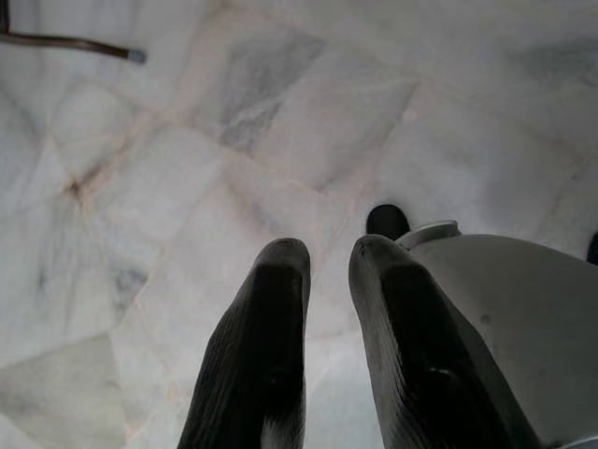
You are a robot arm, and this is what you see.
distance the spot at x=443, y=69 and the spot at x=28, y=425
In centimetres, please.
approximately 113.3 centimetres
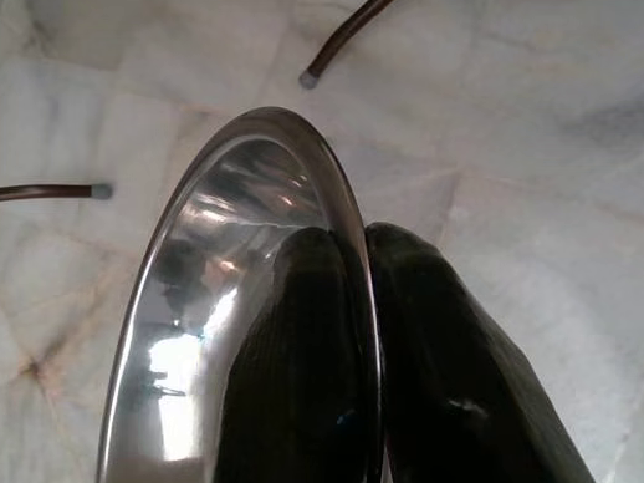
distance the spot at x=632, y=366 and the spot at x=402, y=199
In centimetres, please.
approximately 33.0 centimetres
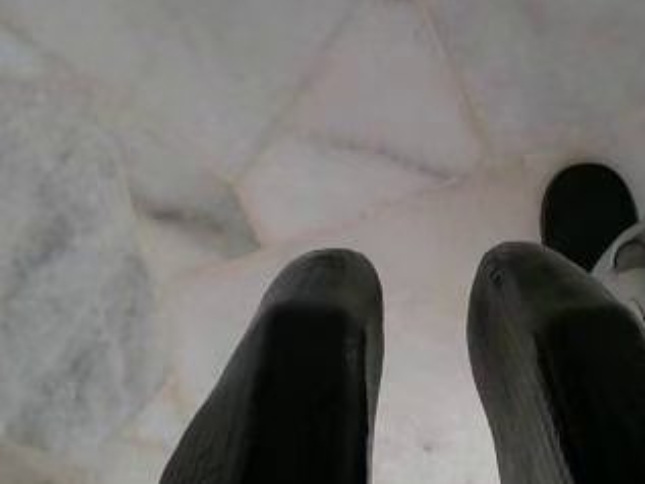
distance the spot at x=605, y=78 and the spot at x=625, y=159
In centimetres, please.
approximately 6.3 centimetres
